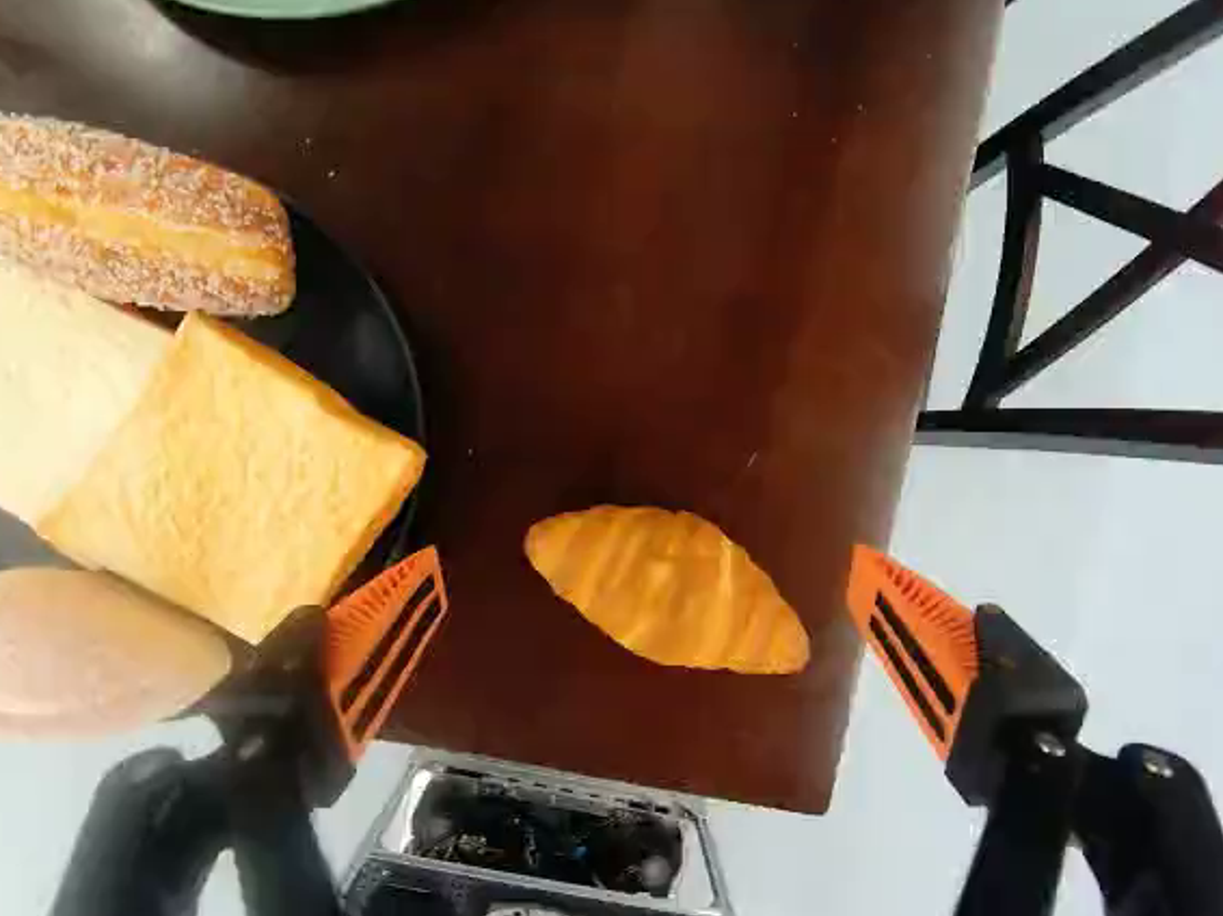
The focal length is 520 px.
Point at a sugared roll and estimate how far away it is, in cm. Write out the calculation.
Position in the image: (117, 214)
Opposite edges: (93, 297), (141, 140)
Span in the image = sqrt((141 - 93)**2 + (297 - 140)**2) = 164 px
Physical span ~ 6.2 cm
Distance = focal length * physical span / span in the image = 520 * 6.2 / 164 = 19.7 cm
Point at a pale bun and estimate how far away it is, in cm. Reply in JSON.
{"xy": [74, 653], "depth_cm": 18.6}
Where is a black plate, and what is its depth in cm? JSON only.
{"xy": [383, 312], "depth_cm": 23.5}
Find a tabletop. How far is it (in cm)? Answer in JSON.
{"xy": [647, 303], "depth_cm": 26.1}
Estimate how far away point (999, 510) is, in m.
1.024
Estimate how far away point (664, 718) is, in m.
0.263
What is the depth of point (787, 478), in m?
0.266
